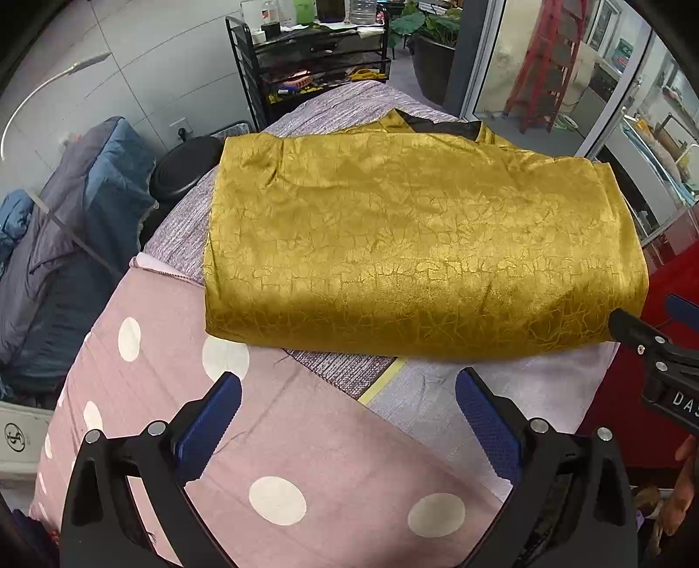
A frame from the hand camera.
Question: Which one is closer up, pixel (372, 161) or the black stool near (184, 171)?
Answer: pixel (372, 161)

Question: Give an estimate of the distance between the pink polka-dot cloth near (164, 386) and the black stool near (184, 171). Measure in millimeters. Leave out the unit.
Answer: 811

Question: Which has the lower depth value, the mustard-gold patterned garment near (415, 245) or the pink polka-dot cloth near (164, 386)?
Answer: mustard-gold patterned garment

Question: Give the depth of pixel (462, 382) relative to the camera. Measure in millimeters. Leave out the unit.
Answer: 104

